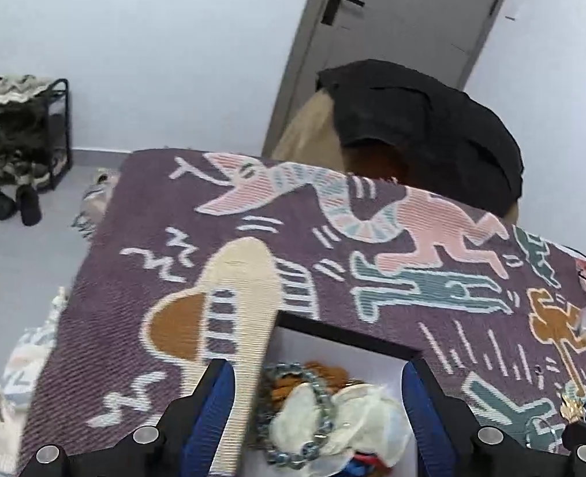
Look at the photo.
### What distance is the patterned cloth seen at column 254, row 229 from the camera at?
14.6 inches

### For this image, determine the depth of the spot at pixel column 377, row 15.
52.8 inches

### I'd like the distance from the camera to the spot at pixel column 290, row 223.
15.6 inches

